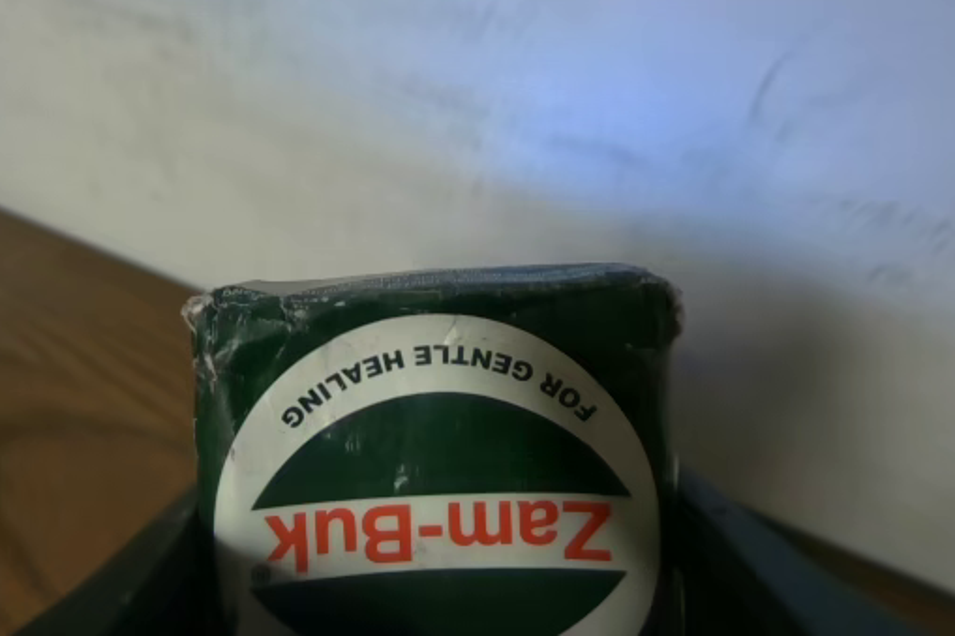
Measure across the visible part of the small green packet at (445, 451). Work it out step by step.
Real size ~ 5.8 cm
Endpoints: (198, 455), (668, 448)
Size in the image = sqrt((668 - 198)**2 + (455 - 448)**2) = 470 px
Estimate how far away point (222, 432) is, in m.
0.07
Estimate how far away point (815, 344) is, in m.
0.17
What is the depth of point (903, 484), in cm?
19.2
